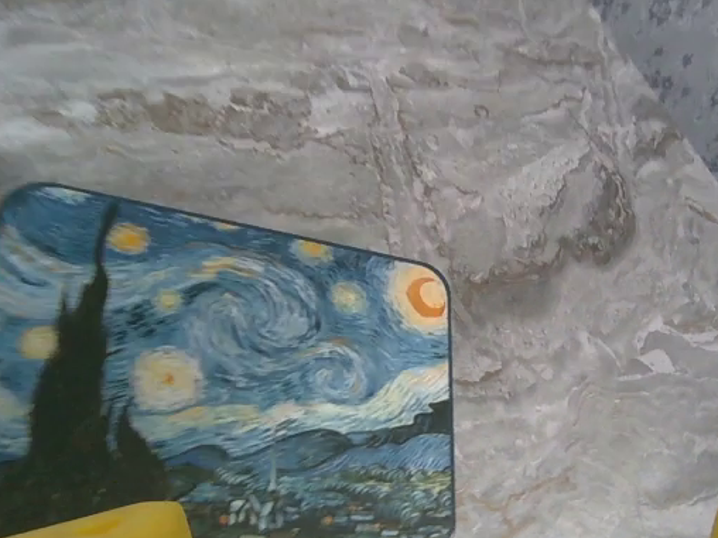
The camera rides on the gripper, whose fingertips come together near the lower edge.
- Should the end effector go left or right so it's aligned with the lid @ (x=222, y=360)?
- Left.
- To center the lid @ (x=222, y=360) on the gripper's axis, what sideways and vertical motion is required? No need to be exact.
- Left by 0.08 metres, then down by 0.03 metres.
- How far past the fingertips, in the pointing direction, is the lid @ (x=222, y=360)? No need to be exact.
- 0.11 metres.
